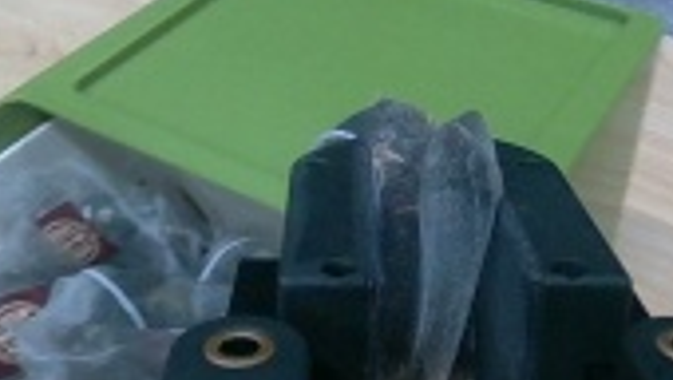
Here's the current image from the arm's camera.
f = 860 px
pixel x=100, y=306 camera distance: 20.2 cm
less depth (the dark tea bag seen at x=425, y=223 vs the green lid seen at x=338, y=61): the dark tea bag
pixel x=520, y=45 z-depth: 24.2 cm
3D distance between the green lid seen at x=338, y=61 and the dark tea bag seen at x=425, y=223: 14.9 cm
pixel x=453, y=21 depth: 25.4 cm
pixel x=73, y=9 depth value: 52.0 cm
